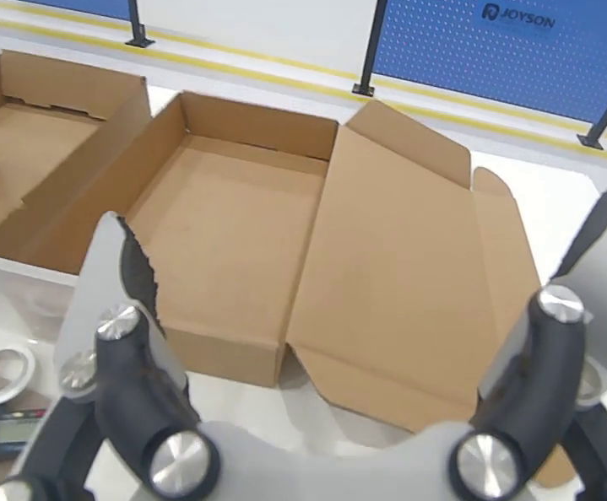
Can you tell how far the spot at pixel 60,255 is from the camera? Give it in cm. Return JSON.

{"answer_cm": 36.9}

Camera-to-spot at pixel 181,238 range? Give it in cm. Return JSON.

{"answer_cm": 44.0}

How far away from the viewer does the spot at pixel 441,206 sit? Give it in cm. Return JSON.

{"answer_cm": 48.1}

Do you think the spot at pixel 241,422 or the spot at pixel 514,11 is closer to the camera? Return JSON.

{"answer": "spot at pixel 241,422"}

